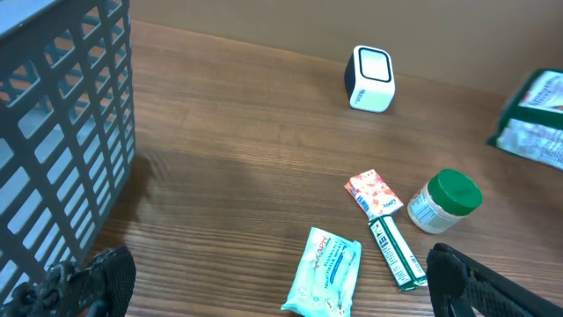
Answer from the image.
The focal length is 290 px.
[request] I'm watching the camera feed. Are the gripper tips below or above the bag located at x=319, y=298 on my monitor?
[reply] above
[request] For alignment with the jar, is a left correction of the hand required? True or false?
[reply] false
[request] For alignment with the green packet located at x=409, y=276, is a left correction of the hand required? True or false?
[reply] false
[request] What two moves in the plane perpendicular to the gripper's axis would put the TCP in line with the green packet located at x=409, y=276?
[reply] 0.158 m to the right, 0.213 m down
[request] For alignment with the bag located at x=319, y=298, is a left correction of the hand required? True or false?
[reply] false
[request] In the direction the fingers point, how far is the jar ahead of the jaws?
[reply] 0.244 m
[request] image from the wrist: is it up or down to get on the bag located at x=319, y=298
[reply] down
